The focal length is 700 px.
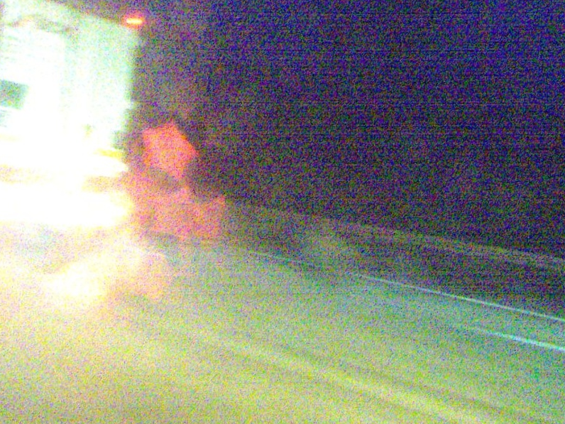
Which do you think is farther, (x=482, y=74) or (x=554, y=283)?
(x=482, y=74)

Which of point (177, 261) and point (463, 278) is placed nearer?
point (177, 261)

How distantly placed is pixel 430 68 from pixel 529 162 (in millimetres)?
6760

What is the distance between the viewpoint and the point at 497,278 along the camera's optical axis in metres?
16.6

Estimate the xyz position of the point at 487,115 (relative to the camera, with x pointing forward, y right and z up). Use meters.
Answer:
(26.45, 7.98, 3.63)

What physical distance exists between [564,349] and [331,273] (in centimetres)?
626

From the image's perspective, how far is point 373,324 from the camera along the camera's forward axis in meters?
8.58

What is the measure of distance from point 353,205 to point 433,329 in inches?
797

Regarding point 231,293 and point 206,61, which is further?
point 206,61

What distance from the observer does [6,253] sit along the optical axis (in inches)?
436

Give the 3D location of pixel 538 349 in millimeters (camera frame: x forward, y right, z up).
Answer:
(8163, 3112, -1624)

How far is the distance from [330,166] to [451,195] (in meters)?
8.72

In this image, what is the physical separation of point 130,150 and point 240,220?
1247 cm

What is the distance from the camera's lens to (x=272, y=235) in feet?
75.7

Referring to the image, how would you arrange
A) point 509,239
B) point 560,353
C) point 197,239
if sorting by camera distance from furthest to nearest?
1. point 509,239
2. point 197,239
3. point 560,353

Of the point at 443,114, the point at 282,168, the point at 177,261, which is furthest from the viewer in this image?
the point at 282,168

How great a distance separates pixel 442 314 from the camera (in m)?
9.96

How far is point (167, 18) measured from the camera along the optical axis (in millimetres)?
12531

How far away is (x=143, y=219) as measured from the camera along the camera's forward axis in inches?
501

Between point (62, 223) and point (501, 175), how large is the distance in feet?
63.9

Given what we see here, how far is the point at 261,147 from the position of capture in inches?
1185

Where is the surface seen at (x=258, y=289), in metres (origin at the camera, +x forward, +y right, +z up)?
(10.40, -0.32, -1.08)

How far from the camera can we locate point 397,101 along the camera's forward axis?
28202mm
